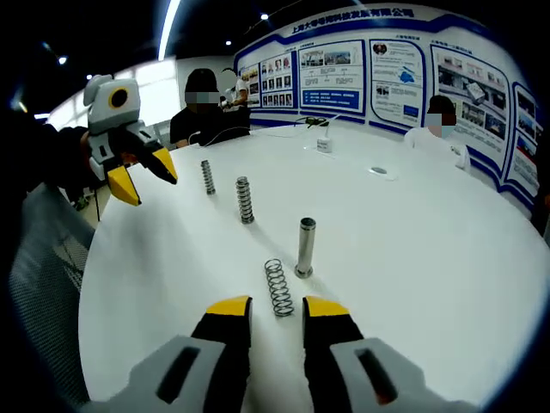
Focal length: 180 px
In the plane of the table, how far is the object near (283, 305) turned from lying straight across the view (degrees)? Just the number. 79
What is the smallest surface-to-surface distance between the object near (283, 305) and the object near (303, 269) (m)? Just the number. 0.010
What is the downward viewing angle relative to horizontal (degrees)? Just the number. 32
